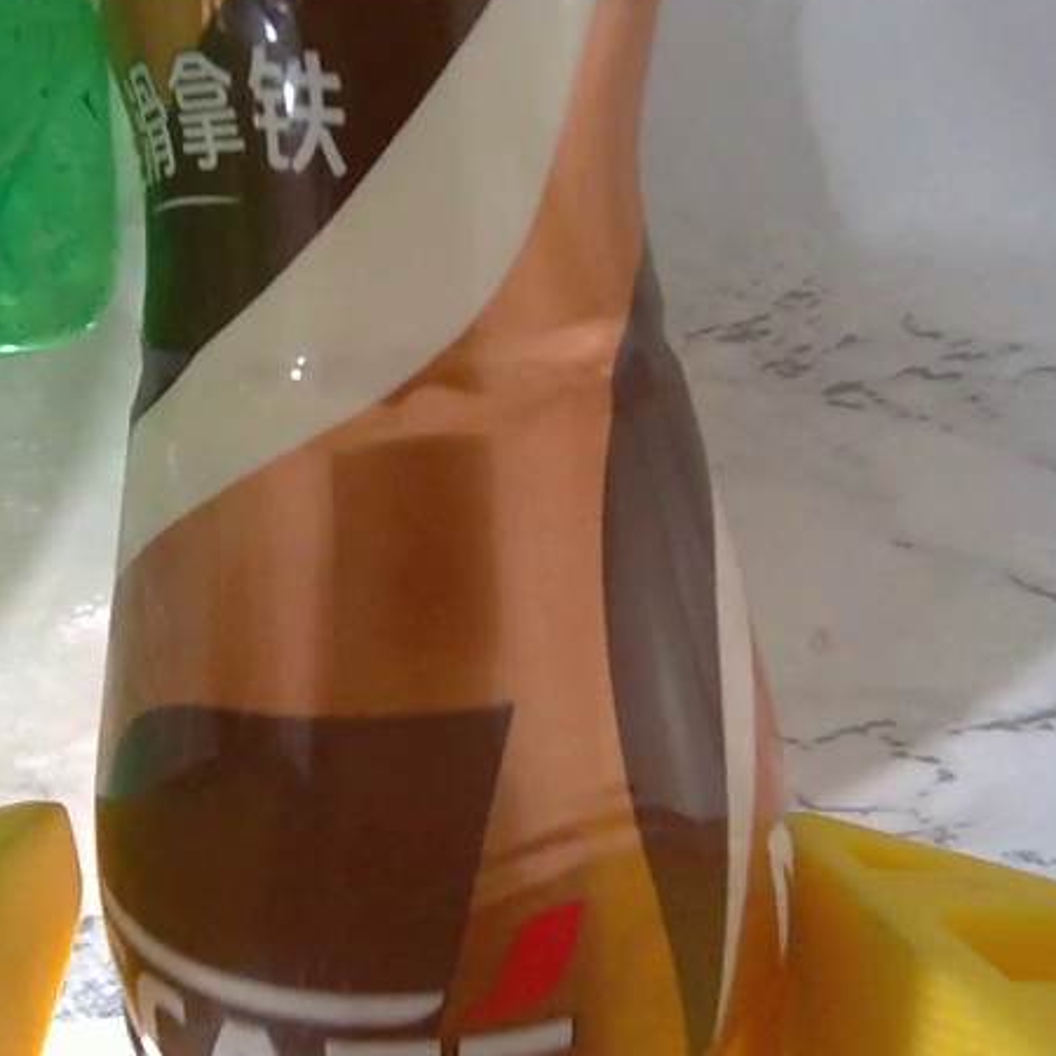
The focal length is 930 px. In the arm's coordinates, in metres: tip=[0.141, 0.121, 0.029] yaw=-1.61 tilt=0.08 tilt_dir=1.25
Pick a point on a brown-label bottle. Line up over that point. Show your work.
Brown-label bottle: at (442, 787)
Where the gripper would land: (429, 718)
Error right in the picture ≈ 0.004 m
Error up in the picture ≈ 0.031 m (measured parallel to the ground, though from here the point appears below the landing spot)
Picture right, in the arm's axes = (cos(yaw), sin(yaw)) = (cos(-1.61), sin(-1.61)) = (-0.039, -0.999)
Picture up, in the arm's axes = (-sin(yaw), cos(yaw)) = (0.999, -0.039)
Move = error right · picture right + error up · picture up = 0.004 · (-0.039, -0.999) + 0.031 · (0.999, -0.039) = (0.031, -0.005) m
Goal = tip + move = (0.141, 0.121) + (0.031, -0.005) = (0.172, 0.116) m
Distance to move = √(0.031² + (-0.005)²) = 0.031 m
Lined up before moving (within 0.02 m)? 0.031 ≥ 0.02, so no
